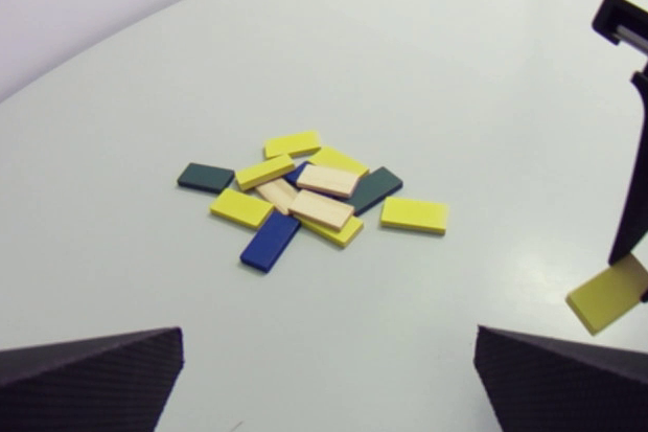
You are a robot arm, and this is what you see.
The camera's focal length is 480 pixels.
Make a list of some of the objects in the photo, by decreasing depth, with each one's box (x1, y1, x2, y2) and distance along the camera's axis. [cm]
1. dark green block: [178, 163, 234, 194]; 34.5 cm
2. light wooden block: [254, 178, 298, 214]; 32.9 cm
3. dark green block: [346, 167, 402, 215]; 32.1 cm
4. light wooden block: [297, 164, 361, 198]; 31.9 cm
5. light wooden block: [290, 190, 353, 231]; 30.2 cm
6. blue block: [240, 211, 300, 273]; 30.2 cm

